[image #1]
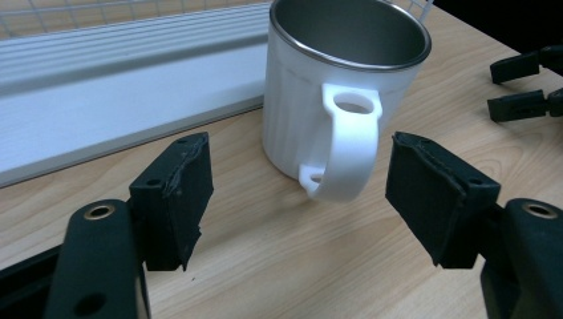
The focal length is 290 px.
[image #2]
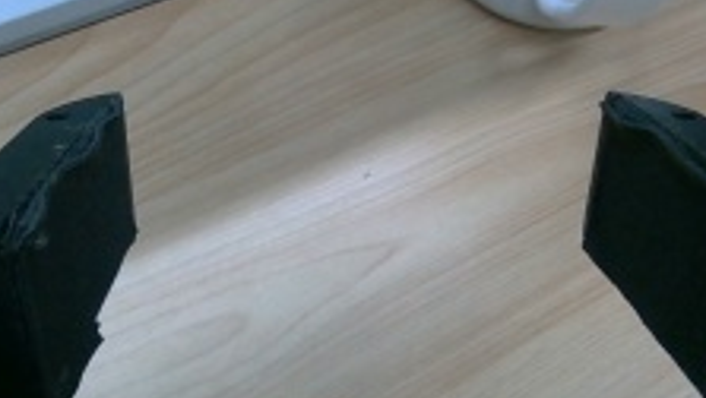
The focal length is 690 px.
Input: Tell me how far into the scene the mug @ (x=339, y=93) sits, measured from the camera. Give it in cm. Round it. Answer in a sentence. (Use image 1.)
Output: Along the camera's viewing axis, the mug @ (x=339, y=93) is 14cm out.
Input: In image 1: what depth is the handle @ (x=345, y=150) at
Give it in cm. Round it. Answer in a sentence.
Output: The handle @ (x=345, y=150) appears at a camera distance of 13cm.
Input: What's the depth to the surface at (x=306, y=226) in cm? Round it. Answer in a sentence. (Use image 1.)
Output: The surface at (x=306, y=226) sits 19cm from the camera.
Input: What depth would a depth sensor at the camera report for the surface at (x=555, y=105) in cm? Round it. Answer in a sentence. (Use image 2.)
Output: The depth of the surface at (x=555, y=105) is 24cm.
